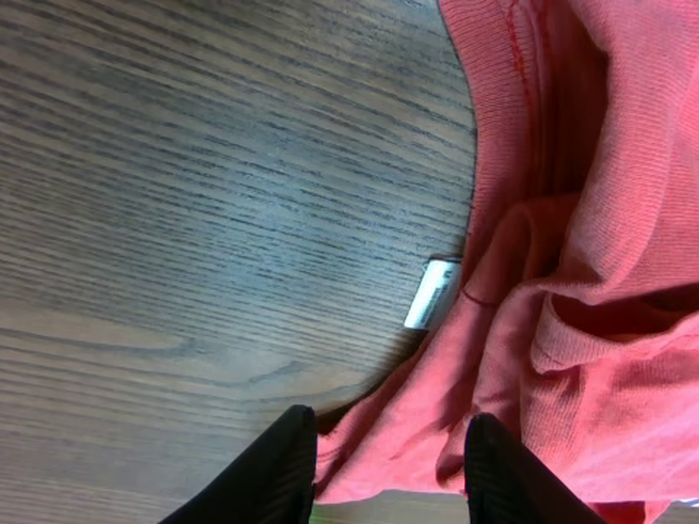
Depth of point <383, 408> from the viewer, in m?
Estimated at 0.187 m.
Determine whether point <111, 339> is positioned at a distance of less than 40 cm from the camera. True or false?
true
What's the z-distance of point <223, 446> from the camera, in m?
Approximately 0.219 m.
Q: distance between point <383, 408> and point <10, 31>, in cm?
It comes to 16.0 cm.
